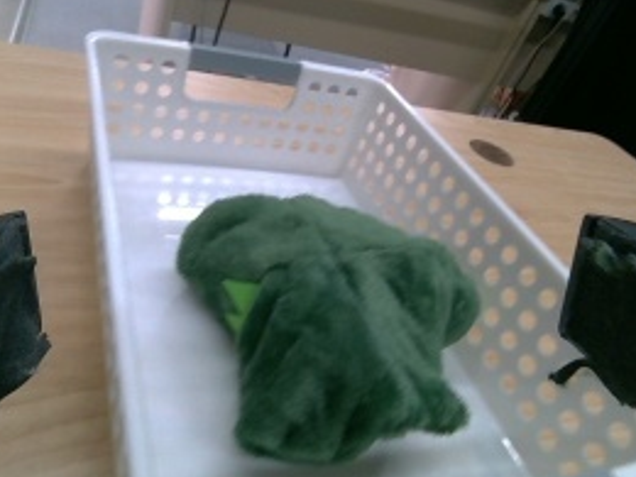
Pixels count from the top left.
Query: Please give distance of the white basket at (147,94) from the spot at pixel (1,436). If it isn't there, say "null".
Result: 21.7 cm
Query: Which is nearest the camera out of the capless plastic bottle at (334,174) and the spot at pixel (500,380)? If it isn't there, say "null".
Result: null
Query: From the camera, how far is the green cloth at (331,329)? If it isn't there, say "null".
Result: 20.9 cm
